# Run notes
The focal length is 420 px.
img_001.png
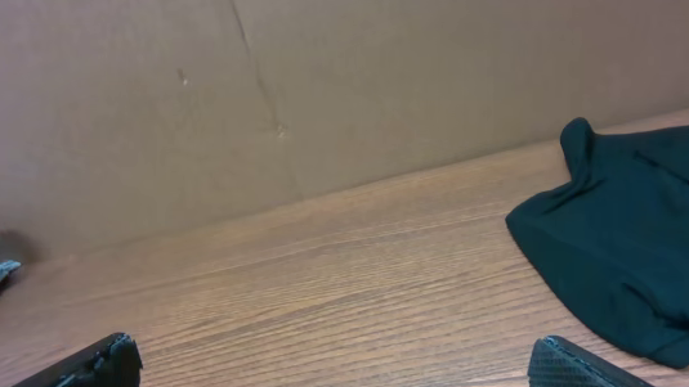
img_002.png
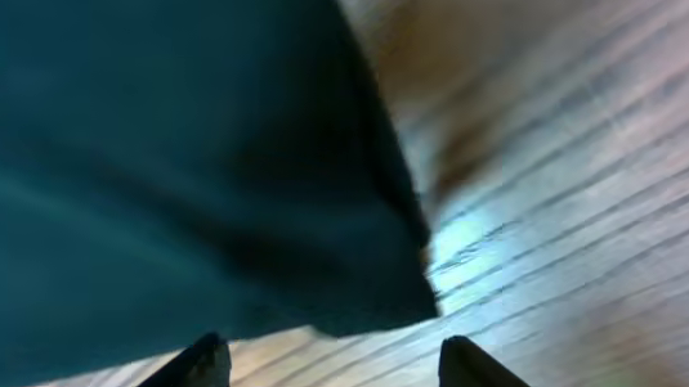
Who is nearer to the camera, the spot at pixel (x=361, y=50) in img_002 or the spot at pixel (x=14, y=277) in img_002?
spot at pixel (x=361, y=50) in img_002

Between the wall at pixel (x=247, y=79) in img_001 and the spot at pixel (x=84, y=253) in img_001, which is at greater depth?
spot at pixel (x=84, y=253) in img_001

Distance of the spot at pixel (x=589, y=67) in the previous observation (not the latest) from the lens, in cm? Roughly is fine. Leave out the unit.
56

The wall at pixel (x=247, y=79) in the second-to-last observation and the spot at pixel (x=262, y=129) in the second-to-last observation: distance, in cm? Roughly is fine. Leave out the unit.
7

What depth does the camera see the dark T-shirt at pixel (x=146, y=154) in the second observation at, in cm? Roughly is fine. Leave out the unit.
11

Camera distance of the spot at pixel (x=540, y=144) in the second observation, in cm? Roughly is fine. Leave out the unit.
10

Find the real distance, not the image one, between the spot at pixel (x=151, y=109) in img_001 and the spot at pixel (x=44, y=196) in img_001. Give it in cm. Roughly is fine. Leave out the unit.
25

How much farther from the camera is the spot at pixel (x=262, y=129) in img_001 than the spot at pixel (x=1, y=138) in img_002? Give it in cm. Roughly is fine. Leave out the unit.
49

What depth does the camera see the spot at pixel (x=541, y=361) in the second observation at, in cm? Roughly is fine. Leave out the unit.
14

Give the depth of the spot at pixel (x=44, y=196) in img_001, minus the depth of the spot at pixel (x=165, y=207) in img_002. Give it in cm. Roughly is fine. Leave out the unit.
53

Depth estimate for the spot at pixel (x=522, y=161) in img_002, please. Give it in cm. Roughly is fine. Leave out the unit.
10

